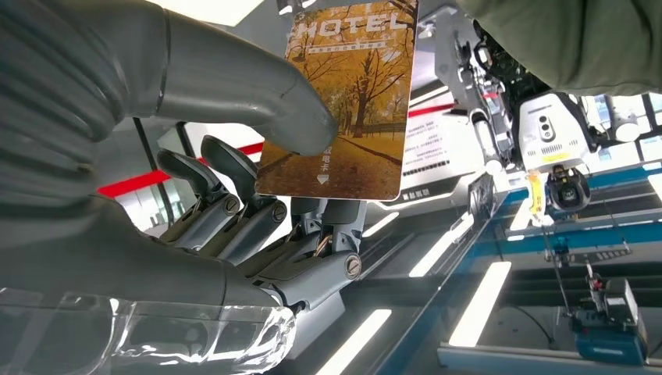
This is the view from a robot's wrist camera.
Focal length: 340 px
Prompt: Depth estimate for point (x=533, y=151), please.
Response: 168.4 cm

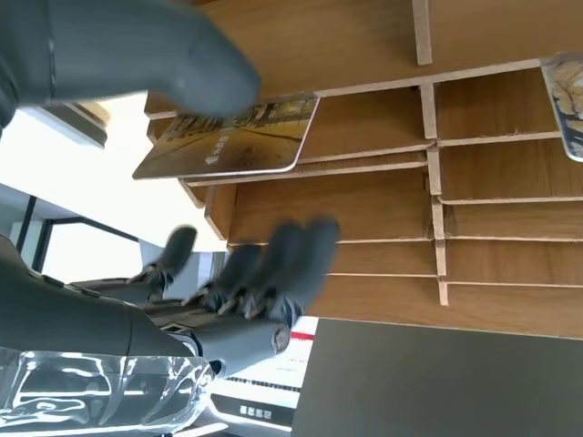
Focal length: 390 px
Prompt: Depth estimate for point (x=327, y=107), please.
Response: 15.1 cm

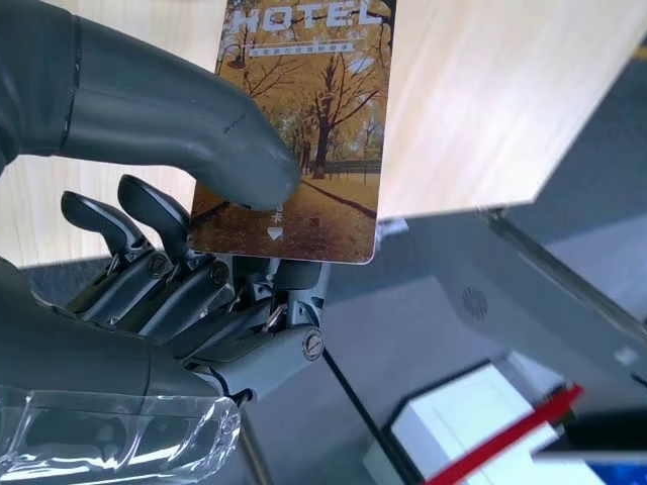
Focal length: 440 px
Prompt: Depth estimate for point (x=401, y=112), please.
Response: 32.0 cm

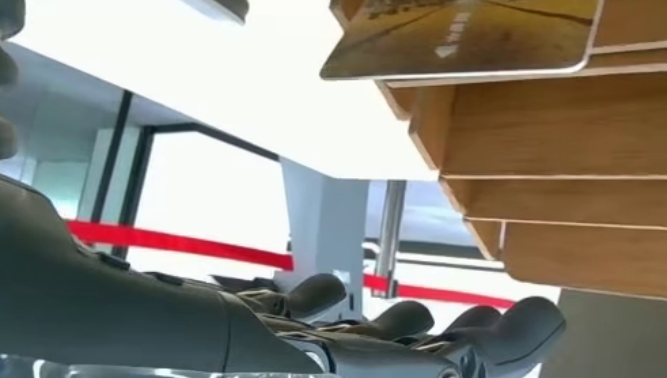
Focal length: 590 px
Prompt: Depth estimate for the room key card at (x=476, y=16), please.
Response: 11.0 cm

